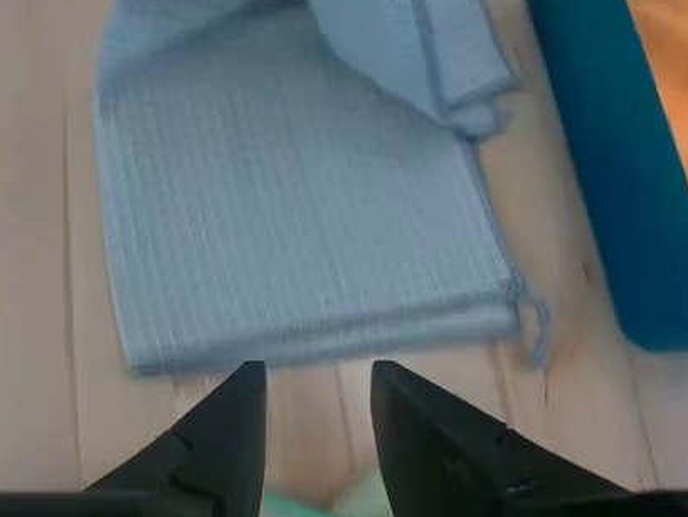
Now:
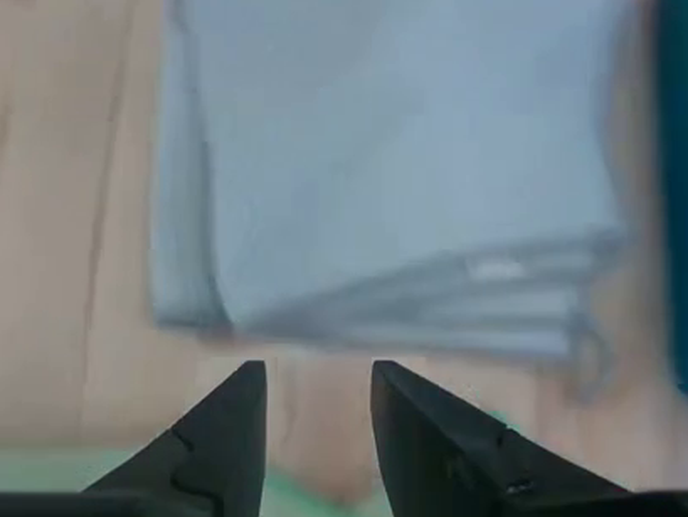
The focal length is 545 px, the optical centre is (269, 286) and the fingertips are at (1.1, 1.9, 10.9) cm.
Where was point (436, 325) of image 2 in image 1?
[389, 322]
